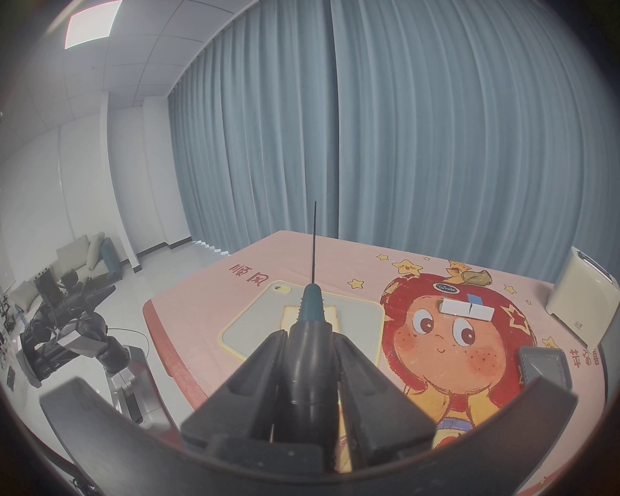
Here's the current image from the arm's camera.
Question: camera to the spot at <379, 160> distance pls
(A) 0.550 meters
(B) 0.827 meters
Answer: B

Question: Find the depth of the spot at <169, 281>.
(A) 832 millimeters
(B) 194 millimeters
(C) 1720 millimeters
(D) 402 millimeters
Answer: C

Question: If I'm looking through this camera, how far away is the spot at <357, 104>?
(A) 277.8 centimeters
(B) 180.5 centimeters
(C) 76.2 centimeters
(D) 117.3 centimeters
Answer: C

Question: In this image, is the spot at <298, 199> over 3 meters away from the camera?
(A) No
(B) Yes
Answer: A

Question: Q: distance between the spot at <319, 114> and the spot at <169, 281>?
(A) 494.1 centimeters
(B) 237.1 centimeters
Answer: B

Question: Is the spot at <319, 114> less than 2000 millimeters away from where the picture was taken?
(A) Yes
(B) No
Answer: A

